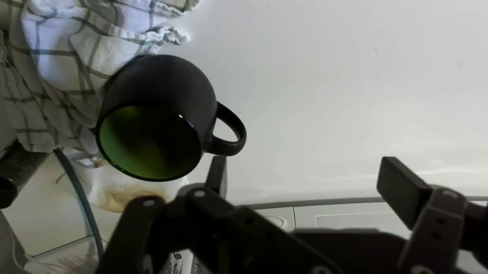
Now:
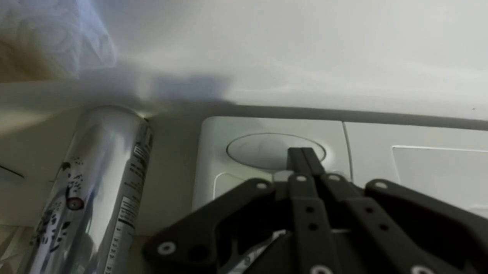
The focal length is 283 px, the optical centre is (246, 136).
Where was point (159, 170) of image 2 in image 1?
hidden
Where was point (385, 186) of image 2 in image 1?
on the gripper
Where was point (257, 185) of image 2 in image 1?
on the gripper
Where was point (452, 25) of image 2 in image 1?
[319, 163]
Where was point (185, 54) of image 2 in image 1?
hidden
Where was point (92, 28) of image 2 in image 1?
[185, 184]
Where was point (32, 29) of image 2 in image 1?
[165, 188]
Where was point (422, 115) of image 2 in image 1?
[337, 198]
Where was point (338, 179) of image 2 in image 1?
on the gripper
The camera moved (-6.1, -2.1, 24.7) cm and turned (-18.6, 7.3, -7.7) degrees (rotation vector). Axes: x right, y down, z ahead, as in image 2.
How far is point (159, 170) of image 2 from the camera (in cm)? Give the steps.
Match in image 1: hidden, so can't triangulate
Depth ≈ 29.9 cm
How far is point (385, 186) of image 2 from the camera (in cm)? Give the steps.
Match in image 1: it moves with the camera, so can't triangulate
Depth ≈ 11.8 cm
